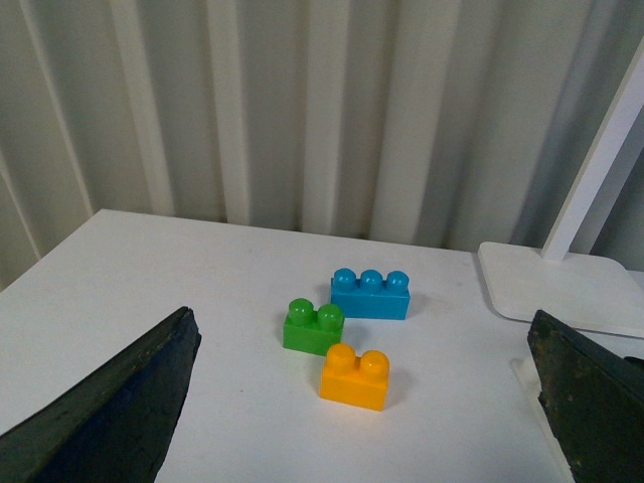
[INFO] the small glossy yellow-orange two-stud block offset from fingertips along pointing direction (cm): 18.8
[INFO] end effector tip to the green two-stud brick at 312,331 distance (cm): 34.1
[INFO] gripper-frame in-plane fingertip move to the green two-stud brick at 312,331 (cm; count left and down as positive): [1.9, 23.0]
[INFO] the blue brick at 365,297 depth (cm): 48.9
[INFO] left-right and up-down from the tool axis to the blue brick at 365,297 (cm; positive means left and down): [-4.5, 23.1]
